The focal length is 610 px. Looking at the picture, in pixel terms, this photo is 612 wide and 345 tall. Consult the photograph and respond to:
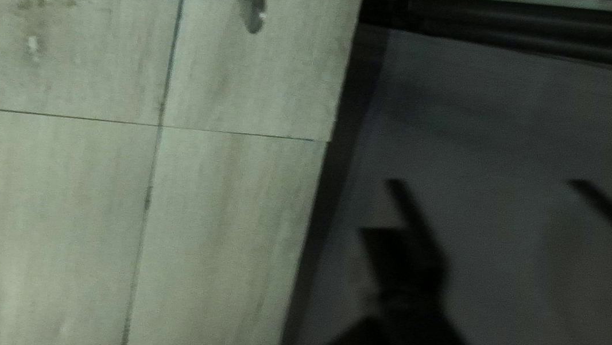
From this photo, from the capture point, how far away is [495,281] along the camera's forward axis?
50.4 cm

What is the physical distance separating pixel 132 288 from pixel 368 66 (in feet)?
1.039

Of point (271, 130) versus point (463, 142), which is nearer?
point (271, 130)

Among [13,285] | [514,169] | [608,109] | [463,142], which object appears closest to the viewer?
[13,285]

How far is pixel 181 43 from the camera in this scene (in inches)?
16.84

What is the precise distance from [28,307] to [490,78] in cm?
40.1

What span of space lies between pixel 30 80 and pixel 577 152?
0.380 meters

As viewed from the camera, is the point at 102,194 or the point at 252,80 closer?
the point at 102,194

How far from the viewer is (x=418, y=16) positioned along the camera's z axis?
58.0 cm

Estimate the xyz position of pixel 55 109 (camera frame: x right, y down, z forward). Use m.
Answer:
(-0.161, -0.041, 0.387)

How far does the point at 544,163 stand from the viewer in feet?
1.606

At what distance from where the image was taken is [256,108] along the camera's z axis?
484 millimetres

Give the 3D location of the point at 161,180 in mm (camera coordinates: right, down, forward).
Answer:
(-108, 6, 452)

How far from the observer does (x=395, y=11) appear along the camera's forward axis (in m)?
0.599

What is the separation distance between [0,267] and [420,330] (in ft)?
1.204

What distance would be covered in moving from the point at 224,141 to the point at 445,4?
0.229 meters

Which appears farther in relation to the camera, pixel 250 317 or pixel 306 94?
pixel 250 317

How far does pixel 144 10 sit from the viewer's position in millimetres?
404

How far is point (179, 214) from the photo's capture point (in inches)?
18.53

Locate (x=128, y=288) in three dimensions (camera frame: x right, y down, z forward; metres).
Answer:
(-0.138, 0.090, 0.463)

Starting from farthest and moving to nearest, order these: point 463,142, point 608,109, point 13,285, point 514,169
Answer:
point 463,142, point 514,169, point 608,109, point 13,285

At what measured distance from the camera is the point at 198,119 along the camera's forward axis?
1.493ft

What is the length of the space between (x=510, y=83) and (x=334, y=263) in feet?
0.765
